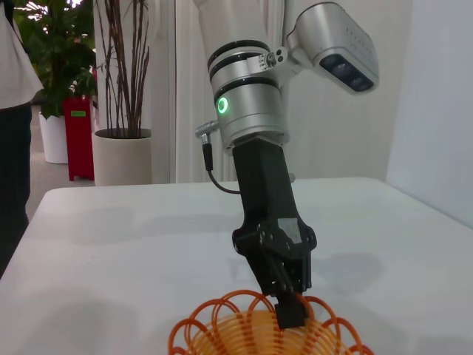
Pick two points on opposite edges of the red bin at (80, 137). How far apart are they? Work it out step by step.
True span: about 53.1 cm
Opposite edges: (76, 96), (79, 177)
Apparent span = sqrt((79 - 76)^2 + (177 - 96)^2) = 81 px
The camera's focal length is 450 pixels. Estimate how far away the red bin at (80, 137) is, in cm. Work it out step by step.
Depth = focal length * true span / apparent span = 450 * 53.1 / 81 = 295.0 cm
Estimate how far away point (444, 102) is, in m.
0.69
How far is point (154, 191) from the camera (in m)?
0.76
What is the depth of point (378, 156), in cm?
95.1
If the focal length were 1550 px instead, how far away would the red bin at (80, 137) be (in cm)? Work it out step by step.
Depth = focal length * true span / apparent span = 1550 * 53.1 / 81 = 1016.1 cm
